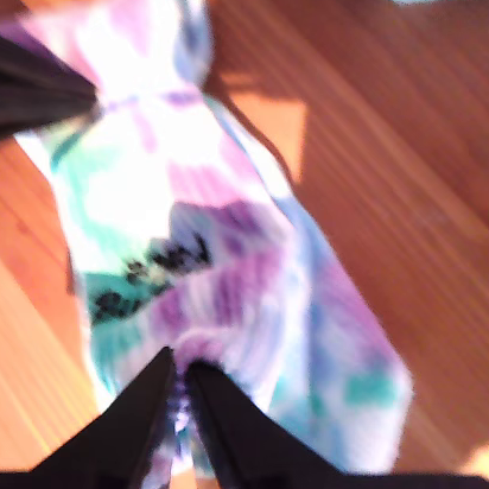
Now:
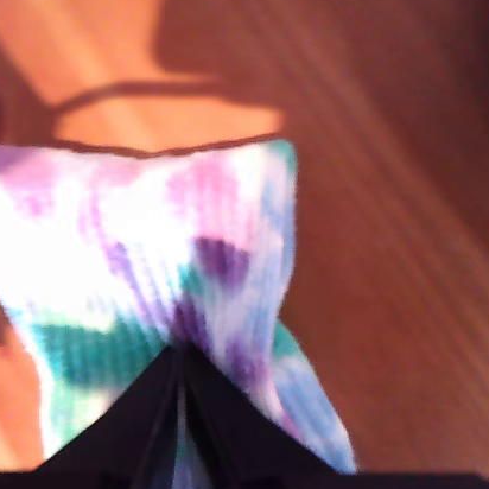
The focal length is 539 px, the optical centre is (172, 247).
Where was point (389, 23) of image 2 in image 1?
out of view
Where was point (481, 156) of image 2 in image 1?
[338, 7]
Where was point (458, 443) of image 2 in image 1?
[350, 215]
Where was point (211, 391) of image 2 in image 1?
on the gripper
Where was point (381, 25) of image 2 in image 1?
out of view
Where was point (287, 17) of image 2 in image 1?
out of view
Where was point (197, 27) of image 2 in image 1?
out of view
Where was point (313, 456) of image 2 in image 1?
on the gripper
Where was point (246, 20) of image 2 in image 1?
out of view
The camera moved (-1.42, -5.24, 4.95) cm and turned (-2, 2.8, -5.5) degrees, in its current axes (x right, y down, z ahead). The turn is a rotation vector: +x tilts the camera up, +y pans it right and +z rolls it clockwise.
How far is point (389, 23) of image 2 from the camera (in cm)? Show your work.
Same point in image 1: out of view, so can't triangulate
Depth by eye ~ 11.2 cm
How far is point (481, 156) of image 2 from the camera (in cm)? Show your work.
Same point in image 1: (338, 7)
Lens distortion: small
Without the rotation = (338, 7) rotated by (2, -2.8, 5.5) degrees = (335, 4)
Shift in y = 4 - 156 = -152 px
Pixels from centre = 4 - 247 = -243 px
Depth = (focal length * move down - pixels from centre * move ahead) / shift = (539 * (-5.24) - (-243) * 4.95) / (-152) = (-2824.36 - (-1202.85)) / (-152) = -1621.51 / (-152) = 10.7 cm
